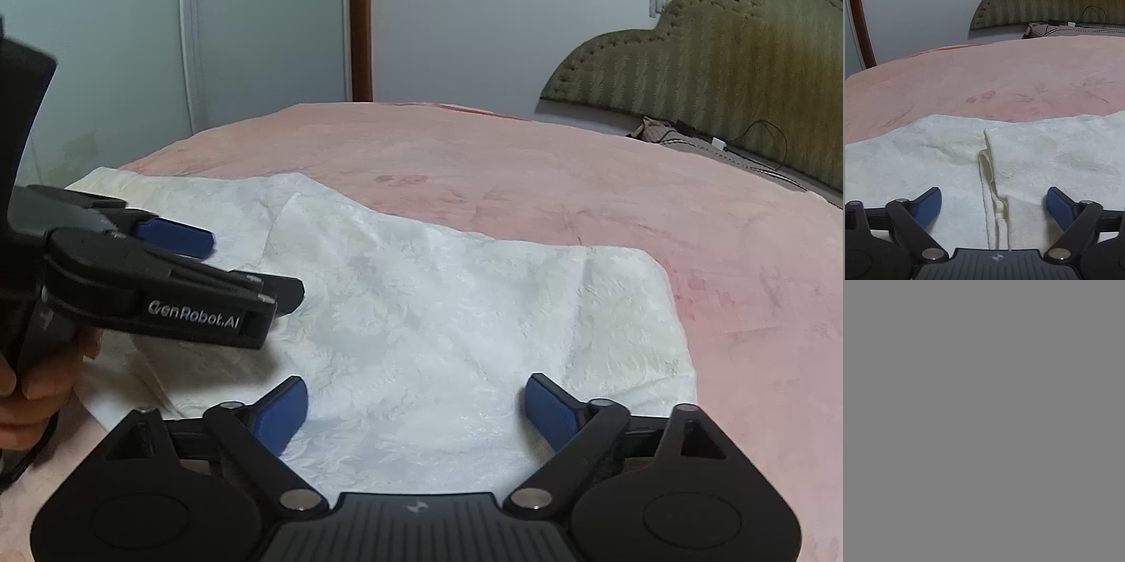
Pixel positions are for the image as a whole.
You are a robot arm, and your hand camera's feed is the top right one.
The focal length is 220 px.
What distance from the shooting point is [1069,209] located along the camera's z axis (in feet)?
0.334

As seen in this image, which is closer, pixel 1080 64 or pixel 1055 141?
pixel 1055 141

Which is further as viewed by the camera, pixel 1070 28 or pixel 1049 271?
pixel 1070 28

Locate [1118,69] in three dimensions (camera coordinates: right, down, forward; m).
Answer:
(0.273, -0.149, 0.370)

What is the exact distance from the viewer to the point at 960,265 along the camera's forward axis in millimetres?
56

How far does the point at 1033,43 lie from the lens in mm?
584

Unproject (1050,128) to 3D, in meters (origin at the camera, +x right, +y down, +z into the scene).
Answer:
(0.058, -0.010, 0.186)

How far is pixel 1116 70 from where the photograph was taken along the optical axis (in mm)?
366

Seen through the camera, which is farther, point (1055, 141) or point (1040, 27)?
point (1040, 27)

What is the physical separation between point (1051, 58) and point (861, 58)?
1322 mm

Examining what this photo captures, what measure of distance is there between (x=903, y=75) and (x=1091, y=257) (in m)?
0.499

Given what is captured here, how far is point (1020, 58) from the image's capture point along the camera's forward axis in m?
0.477

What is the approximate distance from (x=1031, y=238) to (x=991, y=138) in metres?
0.088

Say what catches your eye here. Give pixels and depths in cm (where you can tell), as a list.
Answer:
- pink blanket (1028, 77): 38.1 cm
- cable (1072, 25)

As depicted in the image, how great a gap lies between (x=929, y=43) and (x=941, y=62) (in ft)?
3.140

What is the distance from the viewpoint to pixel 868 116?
31.3cm

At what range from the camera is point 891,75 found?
18.89 inches

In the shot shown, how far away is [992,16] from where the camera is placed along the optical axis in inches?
46.88
